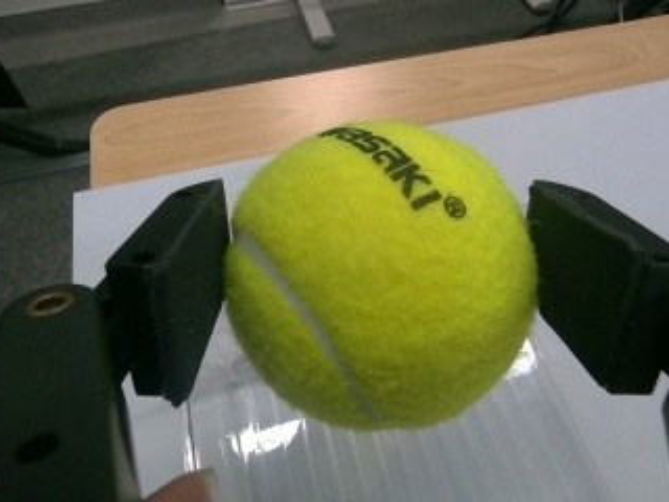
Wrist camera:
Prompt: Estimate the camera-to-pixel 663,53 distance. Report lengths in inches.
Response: 16 inches or so.

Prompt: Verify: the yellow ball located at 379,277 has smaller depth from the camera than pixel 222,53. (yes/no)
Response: yes

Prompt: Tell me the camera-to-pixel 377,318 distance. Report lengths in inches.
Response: About 3 inches.

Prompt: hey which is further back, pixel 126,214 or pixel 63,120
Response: I'd go with pixel 63,120.

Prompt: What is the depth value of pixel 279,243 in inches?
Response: Somewhere near 3 inches.

